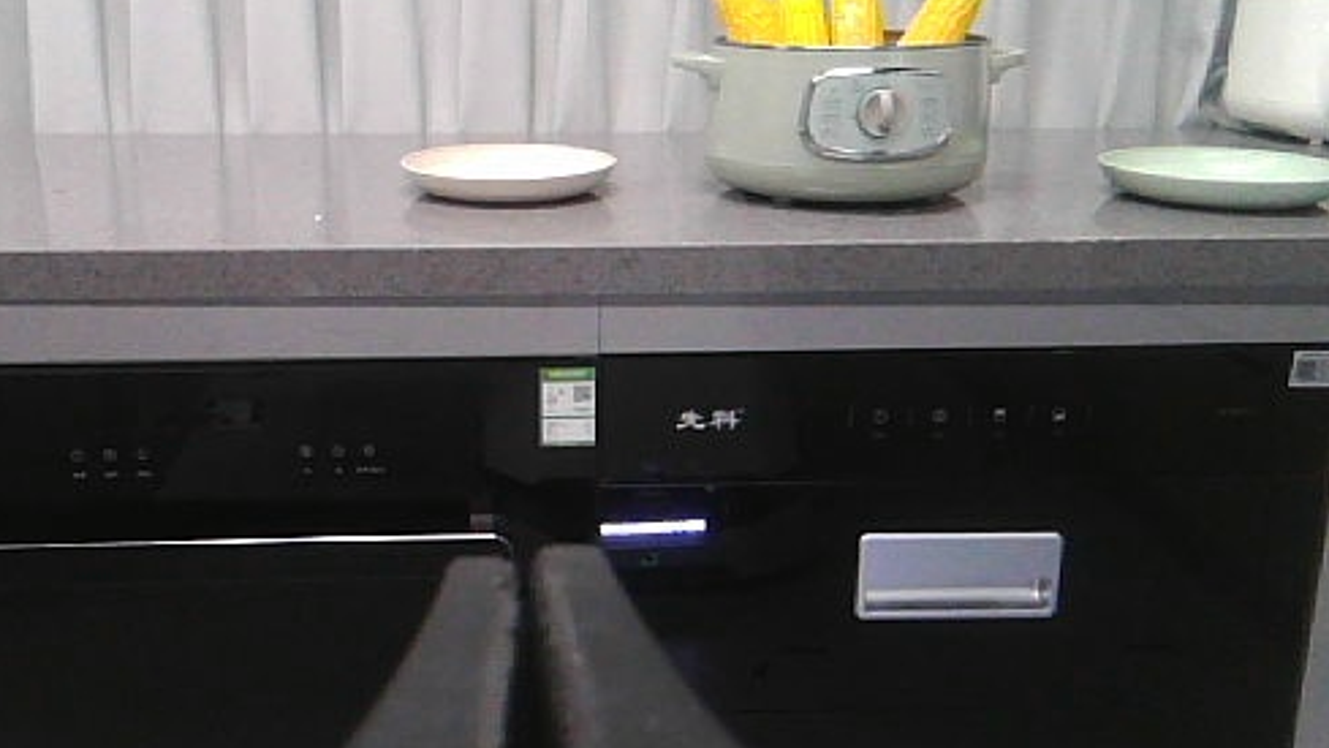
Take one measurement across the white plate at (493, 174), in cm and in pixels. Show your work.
True size ≈ 17.0 cm
Opposite edges: (409, 174), (607, 174)
Apparent size = 607 - 409 = 198 px
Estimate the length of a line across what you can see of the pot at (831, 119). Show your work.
True size ≈ 22.4 cm
Opposite edges: (711, 121), (988, 118)
Apparent size = sqrt((988 - 711)^2 + (121 - 118)^2) = 277 px
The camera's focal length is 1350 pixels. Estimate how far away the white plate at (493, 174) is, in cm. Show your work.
Depth = focal length * true size / apparent size = 1350 * 17.0 / 198 = 115.9 cm
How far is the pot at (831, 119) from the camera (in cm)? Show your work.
Depth = focal length * true size / apparent size = 1350 * 22.4 / 277 = 109.2 cm
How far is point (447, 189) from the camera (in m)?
1.137
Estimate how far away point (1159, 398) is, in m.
1.050
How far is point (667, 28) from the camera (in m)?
1.570
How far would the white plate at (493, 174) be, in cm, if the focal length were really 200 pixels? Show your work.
Depth = focal length * true size / apparent size = 200 * 17.0 / 198 = 17.2 cm
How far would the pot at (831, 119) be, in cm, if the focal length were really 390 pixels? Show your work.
Depth = focal length * true size / apparent size = 390 * 22.4 / 277 = 31.5 cm
